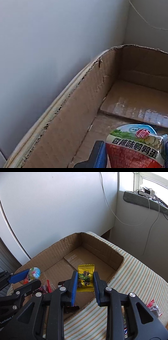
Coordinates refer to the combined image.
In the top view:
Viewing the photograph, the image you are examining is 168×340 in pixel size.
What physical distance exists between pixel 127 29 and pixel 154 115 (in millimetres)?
513

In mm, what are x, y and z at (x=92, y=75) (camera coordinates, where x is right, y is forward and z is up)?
(10, 223, 9)

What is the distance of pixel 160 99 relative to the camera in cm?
26.0

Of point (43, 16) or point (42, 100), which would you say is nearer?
point (43, 16)

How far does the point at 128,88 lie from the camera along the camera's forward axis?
10.96 inches

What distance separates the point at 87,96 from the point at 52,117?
62mm

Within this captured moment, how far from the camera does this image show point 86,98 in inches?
8.33

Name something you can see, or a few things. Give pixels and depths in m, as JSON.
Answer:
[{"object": "open cardboard box", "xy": [63, 119], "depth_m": 0.173}]

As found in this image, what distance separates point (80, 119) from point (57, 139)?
44 millimetres

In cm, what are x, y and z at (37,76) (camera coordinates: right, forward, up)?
(-6.2, 25.5, 1.0)

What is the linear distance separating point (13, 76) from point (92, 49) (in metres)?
0.24

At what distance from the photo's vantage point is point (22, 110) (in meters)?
0.24

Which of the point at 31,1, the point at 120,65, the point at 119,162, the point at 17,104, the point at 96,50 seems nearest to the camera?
the point at 119,162

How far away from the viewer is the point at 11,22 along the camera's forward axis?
0.591 ft

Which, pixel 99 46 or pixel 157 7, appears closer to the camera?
pixel 99 46

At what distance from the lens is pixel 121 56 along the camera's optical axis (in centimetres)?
27.7

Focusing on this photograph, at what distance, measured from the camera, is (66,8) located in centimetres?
27.3

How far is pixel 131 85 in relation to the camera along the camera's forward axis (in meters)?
0.28
